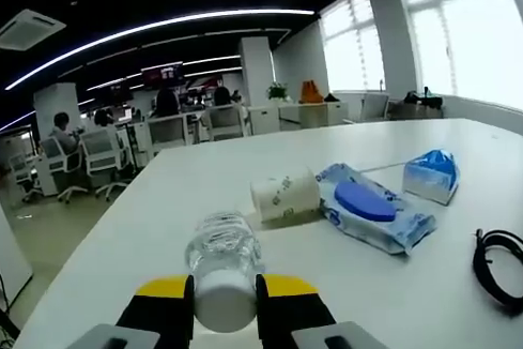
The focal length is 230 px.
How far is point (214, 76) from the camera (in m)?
5.500
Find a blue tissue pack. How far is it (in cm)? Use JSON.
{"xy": [397, 234], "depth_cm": 19.8}
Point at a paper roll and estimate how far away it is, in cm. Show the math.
Position in the image: (292, 194)
Edge pixels: (281, 177), (291, 214)
Size in the image = √((291 - 281)² + (214 - 177)²) = 38 px
True size ≈ 5.3 cm
Distance = focal length × true size / size in the image = 230 × 5.3 / 38 = 32.1 cm
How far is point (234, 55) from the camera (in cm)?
544.1
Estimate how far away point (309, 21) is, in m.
4.658
